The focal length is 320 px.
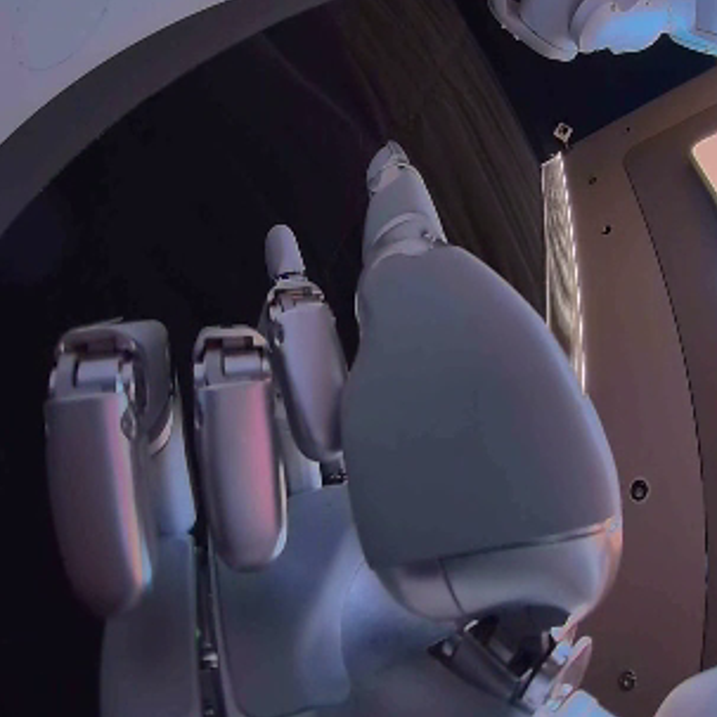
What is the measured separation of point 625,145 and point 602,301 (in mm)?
1300

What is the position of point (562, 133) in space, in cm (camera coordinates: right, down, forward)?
(196.4, -166.1, 232.7)

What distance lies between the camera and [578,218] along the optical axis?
1923 mm

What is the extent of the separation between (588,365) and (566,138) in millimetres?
2064

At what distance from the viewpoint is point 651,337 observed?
3.901 feet

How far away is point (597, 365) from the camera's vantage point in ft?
4.61

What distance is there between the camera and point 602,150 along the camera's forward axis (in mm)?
1965

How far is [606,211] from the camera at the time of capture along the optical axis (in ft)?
5.62

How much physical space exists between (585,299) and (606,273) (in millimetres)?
195

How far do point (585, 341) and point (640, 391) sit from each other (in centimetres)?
42.0

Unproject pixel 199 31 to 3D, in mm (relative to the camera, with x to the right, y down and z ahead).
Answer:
(-157, -242, 214)

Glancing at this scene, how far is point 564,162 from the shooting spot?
2343 millimetres

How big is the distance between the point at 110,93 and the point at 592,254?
7.714 feet

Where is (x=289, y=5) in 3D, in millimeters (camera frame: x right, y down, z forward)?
(-99, -376, 313)

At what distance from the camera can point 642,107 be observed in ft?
5.58

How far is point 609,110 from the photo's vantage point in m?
1.92

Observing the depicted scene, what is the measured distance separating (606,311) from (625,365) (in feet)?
1.07

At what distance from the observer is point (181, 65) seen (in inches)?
9.12
